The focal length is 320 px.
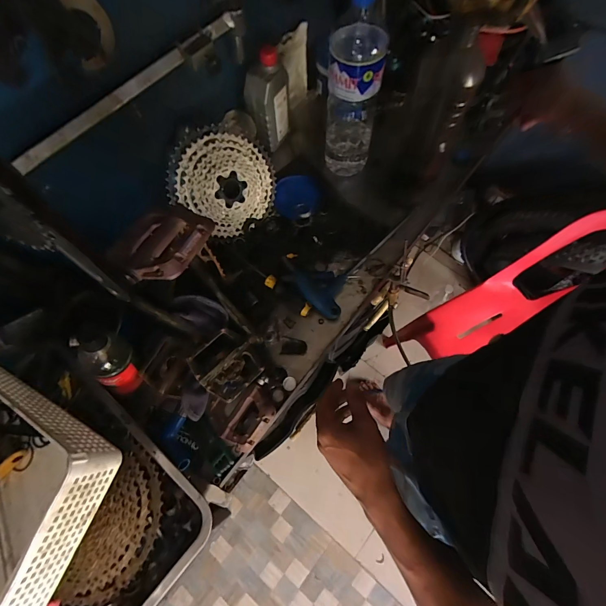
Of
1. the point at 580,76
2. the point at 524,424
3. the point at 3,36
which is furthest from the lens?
the point at 580,76

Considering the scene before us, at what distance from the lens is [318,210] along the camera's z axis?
65.2cm

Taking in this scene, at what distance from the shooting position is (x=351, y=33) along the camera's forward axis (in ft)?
1.640

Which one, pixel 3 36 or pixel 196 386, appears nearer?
pixel 3 36

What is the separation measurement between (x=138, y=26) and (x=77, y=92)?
0.181 m

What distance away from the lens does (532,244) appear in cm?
111.5

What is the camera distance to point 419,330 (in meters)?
1.055

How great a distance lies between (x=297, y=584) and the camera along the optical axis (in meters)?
1.149

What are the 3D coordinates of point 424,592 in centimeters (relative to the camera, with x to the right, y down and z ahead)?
(11.5, 27.5, 30.7)

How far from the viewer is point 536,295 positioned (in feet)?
4.598

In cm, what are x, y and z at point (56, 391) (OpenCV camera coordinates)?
(-38.6, 13.8, 50.7)

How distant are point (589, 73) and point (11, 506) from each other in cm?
140.8

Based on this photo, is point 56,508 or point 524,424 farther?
point 56,508

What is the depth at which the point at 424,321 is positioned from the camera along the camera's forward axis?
3.394 feet

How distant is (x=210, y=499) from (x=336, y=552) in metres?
0.964

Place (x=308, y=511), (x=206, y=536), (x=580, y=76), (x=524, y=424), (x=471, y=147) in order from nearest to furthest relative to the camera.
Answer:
(x=524, y=424)
(x=206, y=536)
(x=471, y=147)
(x=580, y=76)
(x=308, y=511)

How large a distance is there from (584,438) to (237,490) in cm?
128.4

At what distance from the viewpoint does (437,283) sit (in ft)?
4.734

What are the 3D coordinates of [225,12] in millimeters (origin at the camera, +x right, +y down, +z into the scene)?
(-114, -428, 478)

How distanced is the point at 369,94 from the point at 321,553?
1.402 metres

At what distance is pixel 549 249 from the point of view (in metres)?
0.878

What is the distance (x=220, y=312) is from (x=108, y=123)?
318 mm

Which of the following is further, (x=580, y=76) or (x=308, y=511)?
(x=308, y=511)
